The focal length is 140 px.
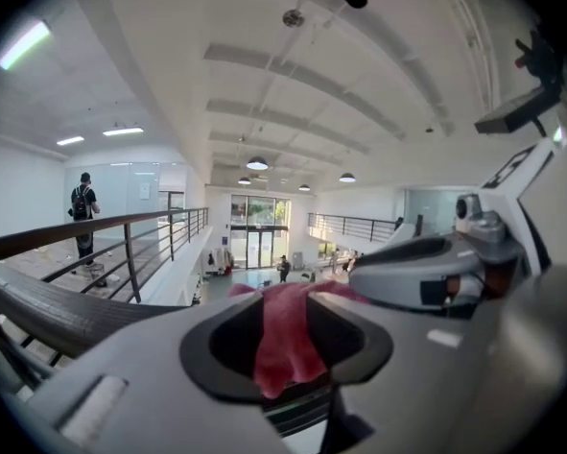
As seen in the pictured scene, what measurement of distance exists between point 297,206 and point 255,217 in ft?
7.375

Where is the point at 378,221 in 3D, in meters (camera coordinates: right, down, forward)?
(3.546, -0.198, 4.897)

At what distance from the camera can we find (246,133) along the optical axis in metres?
4.011

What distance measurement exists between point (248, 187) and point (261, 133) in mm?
3151

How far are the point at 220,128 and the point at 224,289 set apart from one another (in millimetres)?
5857

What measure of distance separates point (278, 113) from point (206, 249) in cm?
624.4

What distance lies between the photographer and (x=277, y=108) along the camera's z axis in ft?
9.812

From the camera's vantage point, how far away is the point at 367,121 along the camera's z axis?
3.080m

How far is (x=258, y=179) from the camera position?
21.019 ft

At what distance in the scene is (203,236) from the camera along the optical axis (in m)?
4.434

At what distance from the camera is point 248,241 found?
295.30 inches

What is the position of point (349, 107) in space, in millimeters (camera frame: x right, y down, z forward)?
(1505, -2669, 2549)

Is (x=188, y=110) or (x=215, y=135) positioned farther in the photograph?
(x=215, y=135)

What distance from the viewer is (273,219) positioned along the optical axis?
25.233 ft

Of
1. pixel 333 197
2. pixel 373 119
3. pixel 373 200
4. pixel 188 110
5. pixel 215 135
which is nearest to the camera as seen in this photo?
pixel 188 110

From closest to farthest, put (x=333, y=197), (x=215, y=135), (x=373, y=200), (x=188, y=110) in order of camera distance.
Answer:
(x=188, y=110) < (x=215, y=135) < (x=373, y=200) < (x=333, y=197)

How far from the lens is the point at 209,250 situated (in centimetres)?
649.8

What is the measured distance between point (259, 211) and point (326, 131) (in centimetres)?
489.0

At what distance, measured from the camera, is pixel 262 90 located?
2.371 meters

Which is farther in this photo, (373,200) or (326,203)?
(326,203)

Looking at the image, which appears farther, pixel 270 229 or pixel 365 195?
pixel 270 229

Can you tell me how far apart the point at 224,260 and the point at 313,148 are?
6.311 metres

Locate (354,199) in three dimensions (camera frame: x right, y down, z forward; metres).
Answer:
(3.057, -1.187, 5.853)
